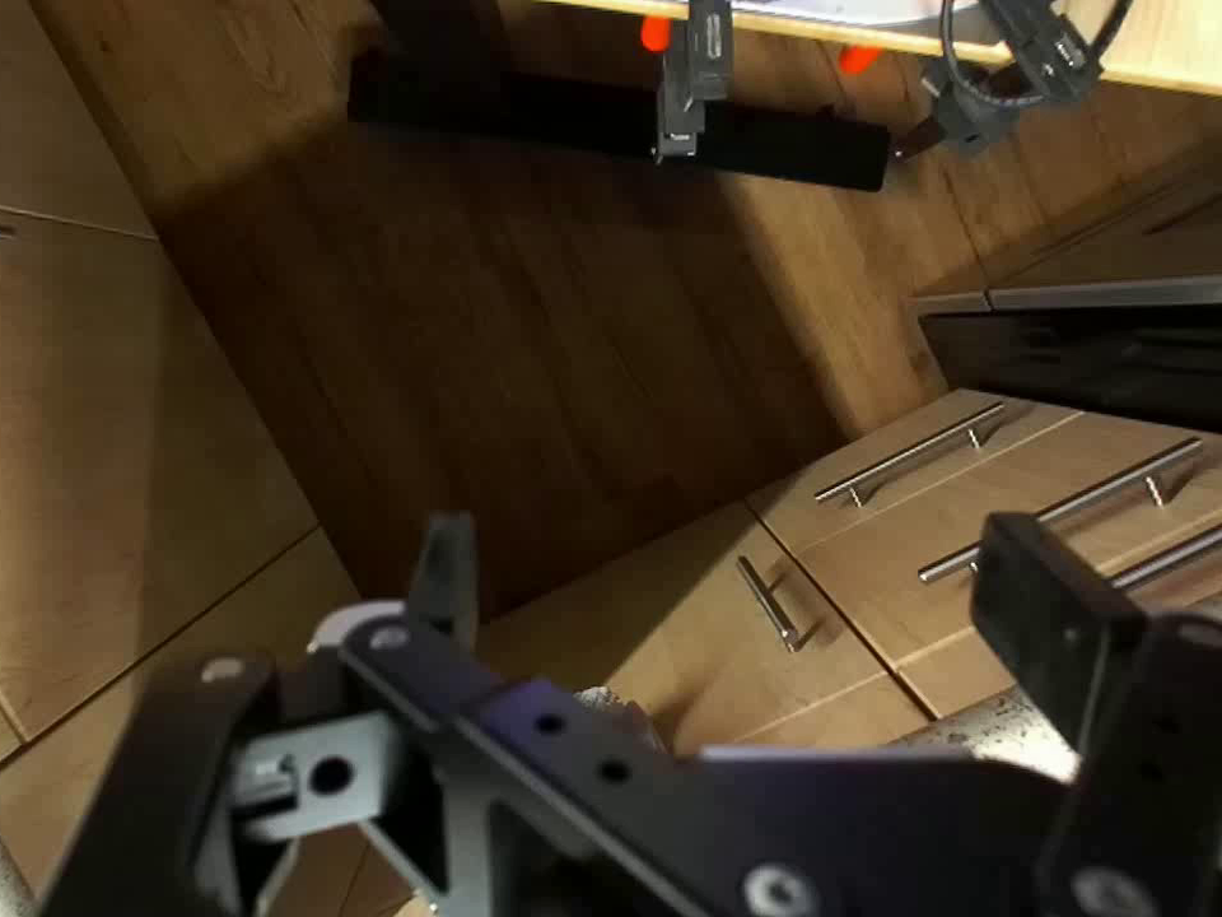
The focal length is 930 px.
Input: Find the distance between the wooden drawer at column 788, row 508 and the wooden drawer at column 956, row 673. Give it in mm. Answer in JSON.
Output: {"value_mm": 501}
